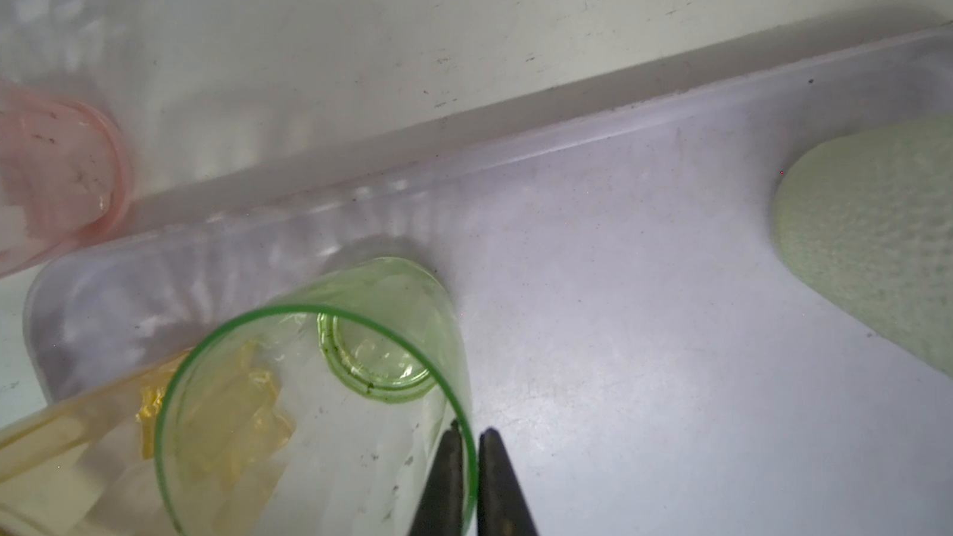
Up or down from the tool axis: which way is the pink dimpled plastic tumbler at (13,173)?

up

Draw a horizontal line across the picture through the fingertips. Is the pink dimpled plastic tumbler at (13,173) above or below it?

above

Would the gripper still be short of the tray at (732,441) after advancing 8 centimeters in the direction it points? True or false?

false

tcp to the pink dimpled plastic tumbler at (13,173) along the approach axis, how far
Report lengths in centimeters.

5.2 centimeters

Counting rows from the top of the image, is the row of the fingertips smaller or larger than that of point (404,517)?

smaller

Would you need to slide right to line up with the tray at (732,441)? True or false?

true

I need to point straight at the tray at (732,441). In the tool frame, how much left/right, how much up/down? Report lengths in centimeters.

11.1 centimeters to the right and 6.3 centimeters down

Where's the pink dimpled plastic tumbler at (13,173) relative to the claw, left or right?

left

